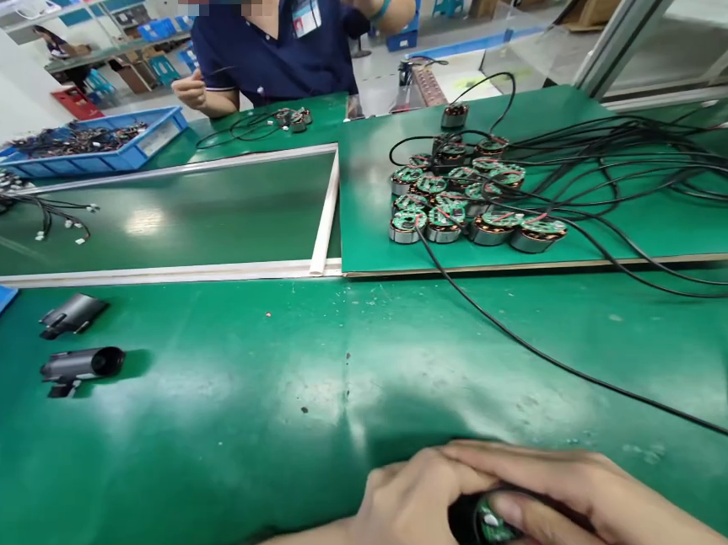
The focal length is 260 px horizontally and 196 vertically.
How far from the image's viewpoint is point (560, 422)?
10.41 inches

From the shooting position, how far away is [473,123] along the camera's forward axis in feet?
1.639

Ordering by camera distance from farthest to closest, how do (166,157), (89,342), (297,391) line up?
(166,157) → (89,342) → (297,391)

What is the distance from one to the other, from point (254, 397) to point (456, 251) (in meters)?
0.316

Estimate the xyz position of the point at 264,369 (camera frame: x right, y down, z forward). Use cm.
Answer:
(-11.8, 15.2, 30.0)

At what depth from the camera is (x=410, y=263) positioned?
1.059ft

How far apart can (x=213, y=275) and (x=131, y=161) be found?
650 mm

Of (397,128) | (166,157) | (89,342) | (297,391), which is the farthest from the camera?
(166,157)

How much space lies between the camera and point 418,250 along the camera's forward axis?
1.085ft

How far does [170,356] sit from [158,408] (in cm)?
7.6

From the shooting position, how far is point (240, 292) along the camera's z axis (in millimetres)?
370

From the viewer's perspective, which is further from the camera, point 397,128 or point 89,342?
point 397,128

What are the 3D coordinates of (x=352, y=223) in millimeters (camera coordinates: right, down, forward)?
(-19, -95, 388)

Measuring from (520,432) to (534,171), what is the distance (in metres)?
0.395

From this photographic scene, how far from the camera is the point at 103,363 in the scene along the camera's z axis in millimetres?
300

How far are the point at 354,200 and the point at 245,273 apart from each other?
0.232 m

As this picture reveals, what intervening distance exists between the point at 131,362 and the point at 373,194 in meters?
0.483

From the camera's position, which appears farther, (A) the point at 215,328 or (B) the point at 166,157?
(B) the point at 166,157

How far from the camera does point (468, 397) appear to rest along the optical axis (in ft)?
0.905

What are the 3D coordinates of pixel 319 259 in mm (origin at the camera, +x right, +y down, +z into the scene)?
(-67, -26, 377)

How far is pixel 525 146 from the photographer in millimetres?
434

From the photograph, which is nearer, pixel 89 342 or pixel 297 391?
pixel 297 391

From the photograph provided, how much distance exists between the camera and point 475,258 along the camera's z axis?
322mm
